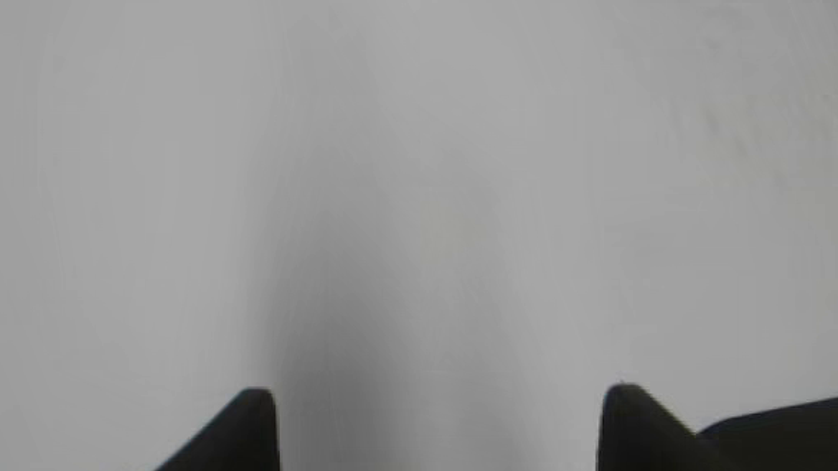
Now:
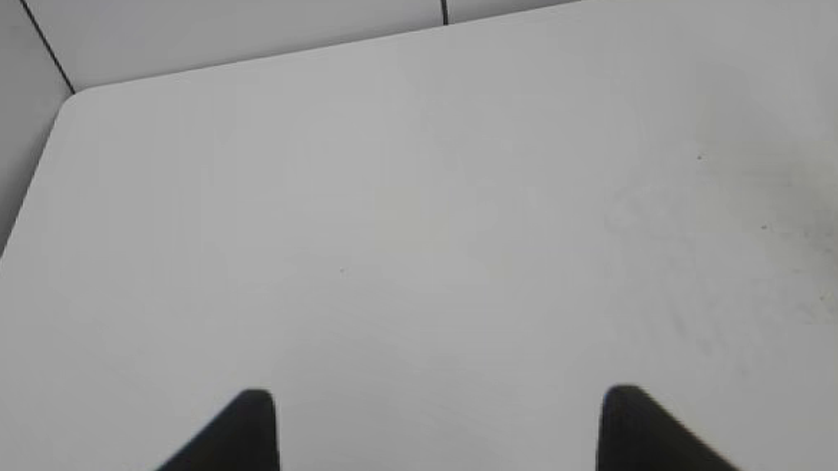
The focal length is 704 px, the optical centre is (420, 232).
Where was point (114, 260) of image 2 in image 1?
[27, 59]
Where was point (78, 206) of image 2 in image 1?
out of view
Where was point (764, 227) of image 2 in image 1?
[821, 9]
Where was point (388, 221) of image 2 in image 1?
[359, 4]
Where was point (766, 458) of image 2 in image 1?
[791, 303]
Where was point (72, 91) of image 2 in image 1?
out of view
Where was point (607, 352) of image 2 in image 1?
[623, 178]
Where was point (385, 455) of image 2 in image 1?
[373, 304]
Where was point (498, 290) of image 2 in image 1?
[497, 100]
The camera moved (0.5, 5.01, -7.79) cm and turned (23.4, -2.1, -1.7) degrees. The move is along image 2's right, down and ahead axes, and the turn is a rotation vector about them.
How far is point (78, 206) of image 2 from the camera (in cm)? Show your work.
In image 1: out of view, so can't triangulate
Estimated depth ≈ 58.4 cm
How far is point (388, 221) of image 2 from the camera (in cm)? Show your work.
In image 1: (359, 4)
Lens distortion: small
Corrected for the turn = (359, 4) rotated by (-23.4, 2.1, 1.7) degrees = (390, 298)
Parallax in y = 298 - 221 = 77 px
Pixels from centre = 298 - 232 = 66 px
Depth = (focal length · move down - pixels from centre · move ahead) / parallax = (704 · 5.01 - 66 · (-7.79)) / 77 = (3527.04 - (-514.14)) / 77 = 4041.18 / 77 = 52.5 cm
